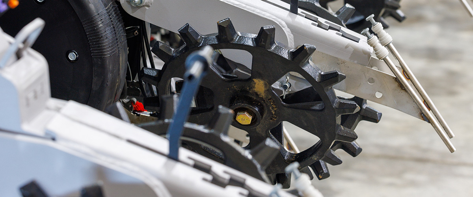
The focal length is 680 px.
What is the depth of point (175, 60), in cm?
93.6
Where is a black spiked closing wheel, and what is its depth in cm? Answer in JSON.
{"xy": [260, 92], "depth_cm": 93.7}
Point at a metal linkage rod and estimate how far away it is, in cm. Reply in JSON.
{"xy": [408, 88], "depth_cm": 97.5}
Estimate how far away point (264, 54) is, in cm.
90.1
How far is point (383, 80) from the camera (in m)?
0.994
